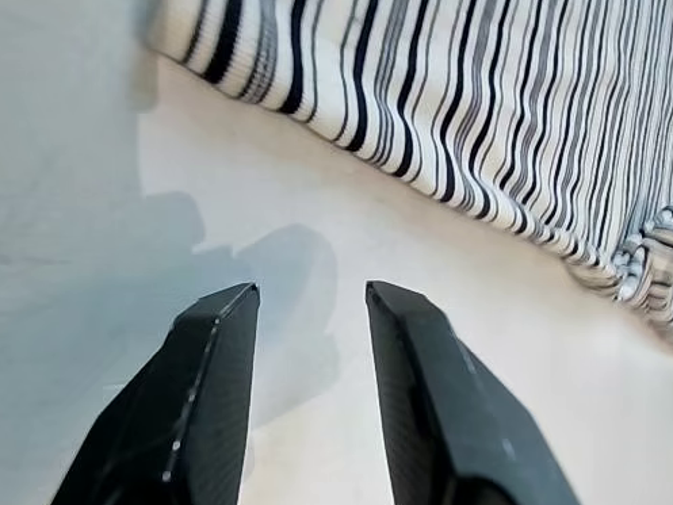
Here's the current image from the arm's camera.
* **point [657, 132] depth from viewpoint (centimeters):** 26.1
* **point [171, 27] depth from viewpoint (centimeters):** 8.8
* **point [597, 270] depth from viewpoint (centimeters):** 22.6
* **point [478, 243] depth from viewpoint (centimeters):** 17.2
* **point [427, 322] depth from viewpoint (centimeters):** 7.2
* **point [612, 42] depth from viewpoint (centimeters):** 22.0
